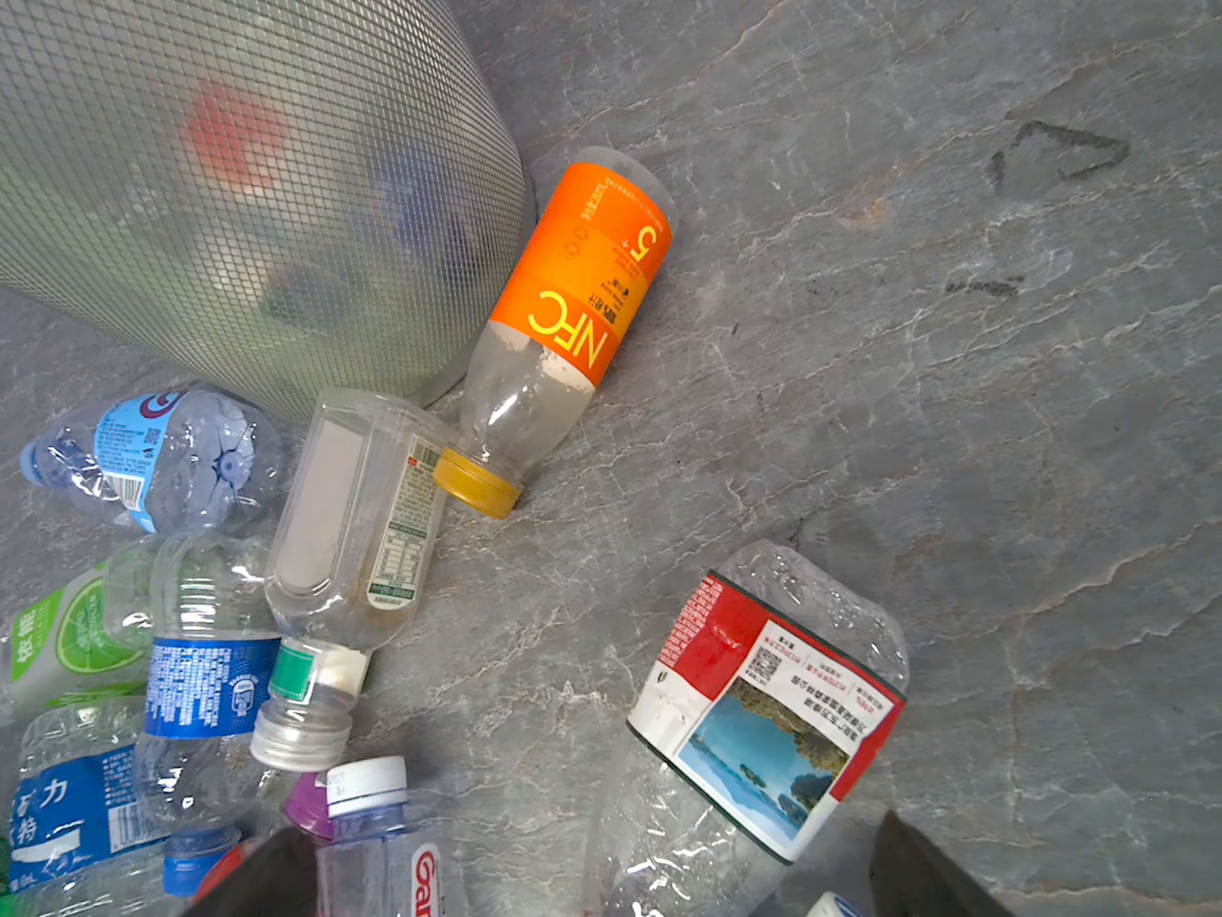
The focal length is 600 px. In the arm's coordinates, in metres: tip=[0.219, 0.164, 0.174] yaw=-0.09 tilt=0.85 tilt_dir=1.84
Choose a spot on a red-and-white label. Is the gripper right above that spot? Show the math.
Red-and-white label: at (772, 720)
Spot straight below the gripper: (716, 789)
Gap right in the image ≈ 0.019 m
Gap up in the image ≈ 0.020 m
Image right, in the arm's axes = (cos(yaw), sin(yaw)) = (cos(-0.09), sin(-0.09)) = (0.996, -0.090)
Image up, in the arm's axes = (-sin(yaw), cos(yaw)) = (0.090, 0.996)
Move = gap right * image right + gap up * image up = 0.019 * (0.996, -0.090) + 0.020 * (0.090, 0.996) = (0.021, 0.018) m
New position = tip + move = (0.219, 0.164) + (0.021, 0.018) = (0.240, 0.182) m
Distance to move = sqrt(0.021^2 + 0.018^2) = 0.028 m
Lined up (within 0.02 m)? 0.028 >= 0.02, so no
